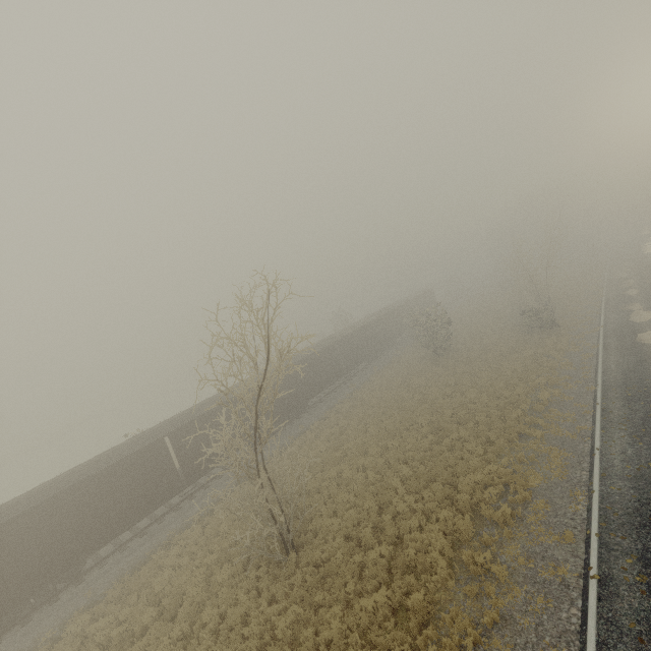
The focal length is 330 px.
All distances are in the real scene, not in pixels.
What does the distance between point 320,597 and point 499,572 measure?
6.16 meters

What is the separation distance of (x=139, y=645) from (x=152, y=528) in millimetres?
7533

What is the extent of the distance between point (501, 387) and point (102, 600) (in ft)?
81.7

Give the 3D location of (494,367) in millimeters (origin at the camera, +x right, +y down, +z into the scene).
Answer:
(13414, 3344, 25781)

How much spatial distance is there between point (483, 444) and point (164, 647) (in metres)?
16.3

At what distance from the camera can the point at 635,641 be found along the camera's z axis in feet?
25.5

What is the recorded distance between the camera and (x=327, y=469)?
19.9 m

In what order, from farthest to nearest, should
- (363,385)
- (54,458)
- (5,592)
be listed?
(54,458)
(363,385)
(5,592)

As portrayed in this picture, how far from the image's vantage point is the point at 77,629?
1369 centimetres

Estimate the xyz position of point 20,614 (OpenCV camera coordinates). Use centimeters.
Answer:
(-1400, 1329, 1495)

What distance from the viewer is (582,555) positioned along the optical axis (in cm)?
1020

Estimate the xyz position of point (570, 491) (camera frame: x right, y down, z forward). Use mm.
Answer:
(9518, 6471, 12664)

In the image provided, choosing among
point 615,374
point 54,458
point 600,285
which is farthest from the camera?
point 54,458

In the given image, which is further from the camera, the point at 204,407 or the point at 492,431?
the point at 204,407

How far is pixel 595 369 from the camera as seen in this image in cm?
2103

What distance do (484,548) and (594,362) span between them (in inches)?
677

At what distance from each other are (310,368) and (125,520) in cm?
1675

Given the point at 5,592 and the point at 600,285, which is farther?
the point at 600,285

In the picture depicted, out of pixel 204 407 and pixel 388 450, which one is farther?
pixel 204 407

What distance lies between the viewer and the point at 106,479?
1733 centimetres

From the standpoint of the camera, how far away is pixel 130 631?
12953 mm
